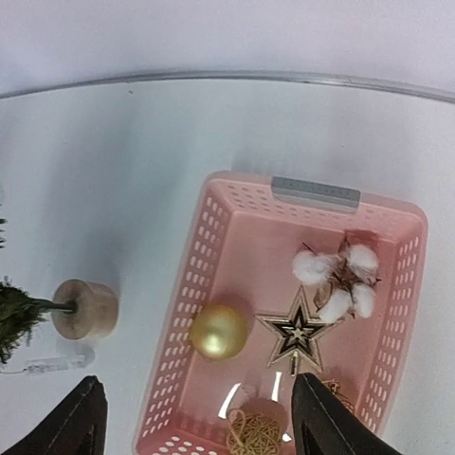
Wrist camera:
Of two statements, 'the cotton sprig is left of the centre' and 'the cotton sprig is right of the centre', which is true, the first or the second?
the second

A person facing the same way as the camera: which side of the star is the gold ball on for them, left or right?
left

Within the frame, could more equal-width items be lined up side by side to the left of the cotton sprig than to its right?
yes

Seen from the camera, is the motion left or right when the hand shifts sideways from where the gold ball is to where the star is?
right

